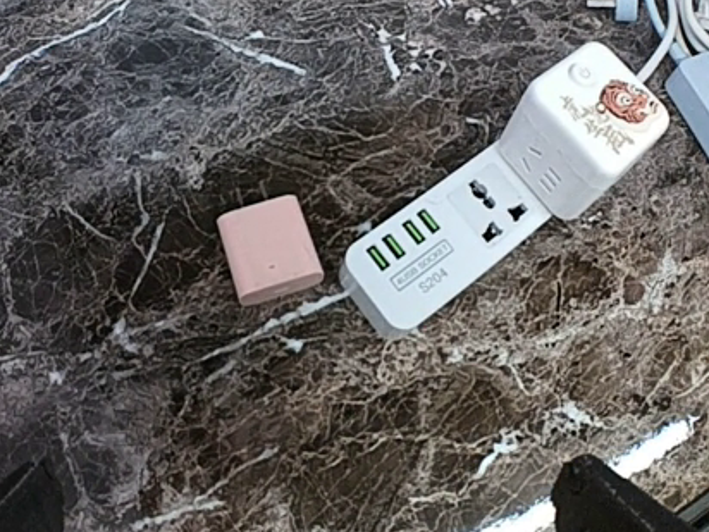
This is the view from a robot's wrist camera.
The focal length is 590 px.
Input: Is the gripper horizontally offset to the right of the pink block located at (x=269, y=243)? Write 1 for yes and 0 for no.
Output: 1
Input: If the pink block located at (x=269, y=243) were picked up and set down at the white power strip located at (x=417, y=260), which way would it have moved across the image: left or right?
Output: Right
